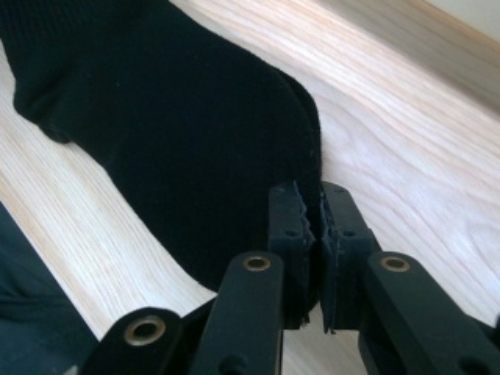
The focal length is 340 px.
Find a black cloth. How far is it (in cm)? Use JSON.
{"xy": [186, 116], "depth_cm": 13.5}
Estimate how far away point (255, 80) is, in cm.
12.5
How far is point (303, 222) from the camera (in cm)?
8.5
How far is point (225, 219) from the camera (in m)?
0.118
